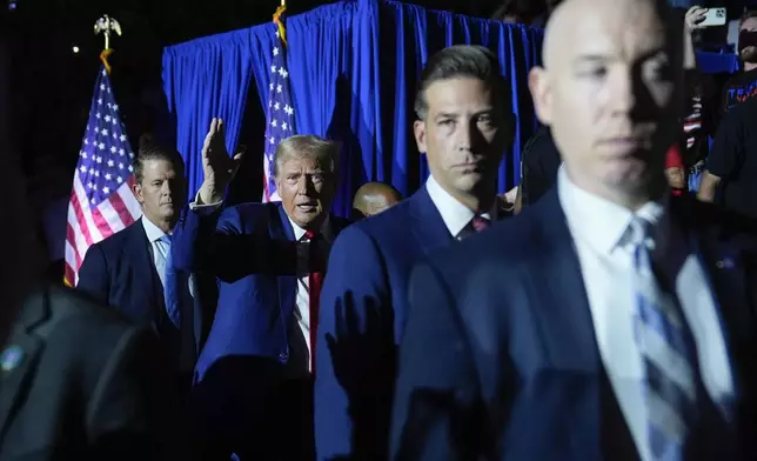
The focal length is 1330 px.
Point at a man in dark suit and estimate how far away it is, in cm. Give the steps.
Position in the image: (147, 259)
Edge pixels: (142, 139), (178, 391)
Size in pixels = sqrt((178 - 142)^2 + (391 - 139)^2) = 255 px
Actual size: about 78.4 cm
Distance from the camera = focal length * actual size / size in pixels = 1330 * 78.4 / 255 = 408.9 cm
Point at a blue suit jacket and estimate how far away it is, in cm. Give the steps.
Position in the image: (245, 276)
Edge pixels: (235, 206), (256, 356)
Size in pixels = sqrt((256 - 235)^2 + (356 - 206)^2) = 151 px
Actual size: about 41.2 cm
Distance from the camera = focal length * actual size / size in pixels = 1330 * 41.2 / 151 = 362.9 cm
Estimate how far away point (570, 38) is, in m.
2.202
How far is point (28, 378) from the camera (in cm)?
221.9
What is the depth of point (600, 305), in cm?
220.5
